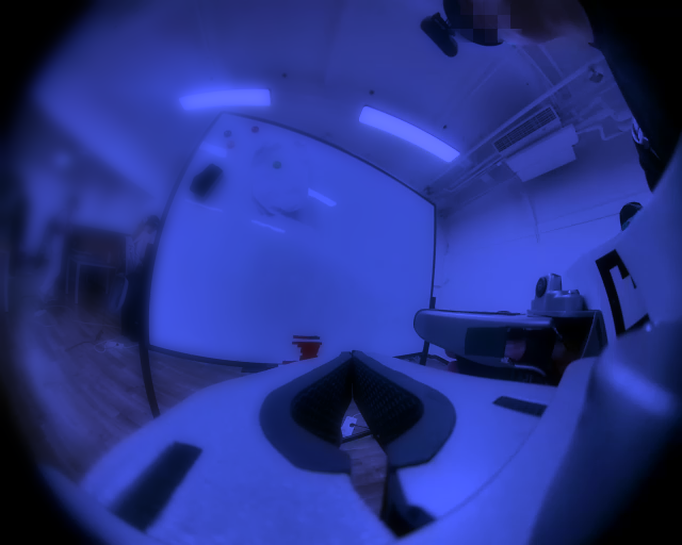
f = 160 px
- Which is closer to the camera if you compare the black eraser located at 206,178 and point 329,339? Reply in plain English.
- Looks like the black eraser located at 206,178.
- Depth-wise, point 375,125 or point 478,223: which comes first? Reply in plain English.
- Pretty sure it's point 375,125.
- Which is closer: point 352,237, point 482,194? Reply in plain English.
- I'd say point 352,237.
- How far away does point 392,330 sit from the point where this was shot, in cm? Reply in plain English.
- Approximately 75.7 cm.
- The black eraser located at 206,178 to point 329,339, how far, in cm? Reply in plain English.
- Close to 72.8 cm.
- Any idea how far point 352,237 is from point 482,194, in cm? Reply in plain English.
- Looks like 285.8 cm.
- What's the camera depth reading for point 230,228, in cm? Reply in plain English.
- Depth: 45.1 cm.
